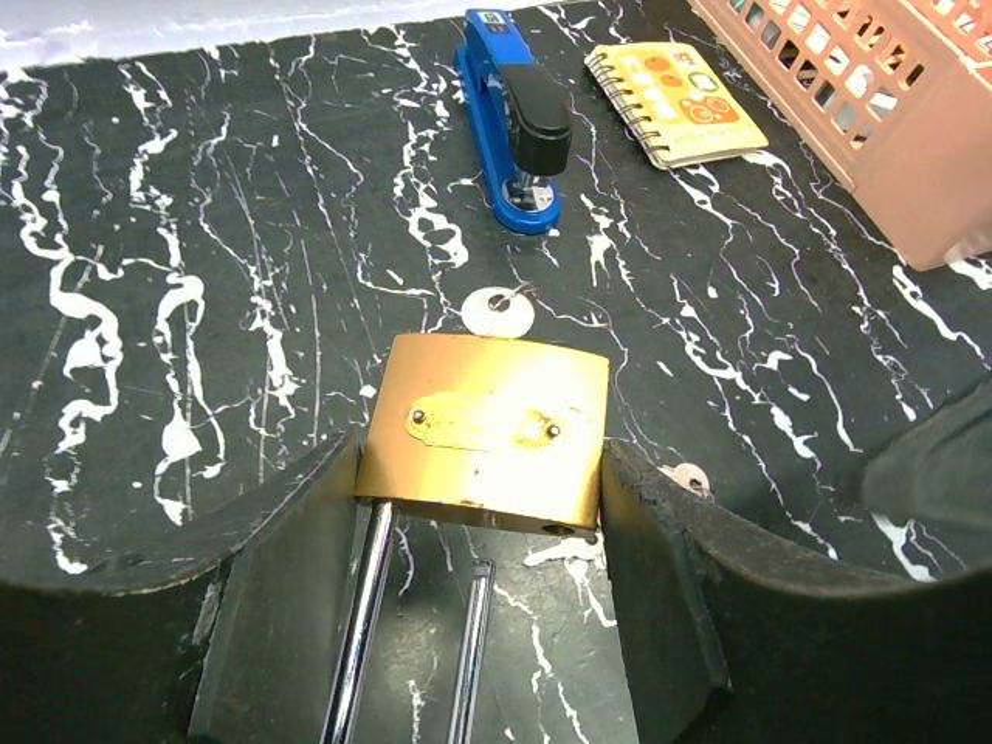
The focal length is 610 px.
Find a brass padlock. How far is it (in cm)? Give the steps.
Position in the image: (487, 427)
Opposite edges: (373, 420), (601, 445)
Apparent size = sqrt((601 - 373)^2 + (445 - 420)^2) = 229 px
True size: about 5.5 cm
Distance from the camera = focal length * true size / apparent size = 610 * 5.5 / 229 = 14.7 cm
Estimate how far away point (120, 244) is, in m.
0.293
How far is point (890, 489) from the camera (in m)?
0.147
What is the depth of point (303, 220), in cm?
31.3
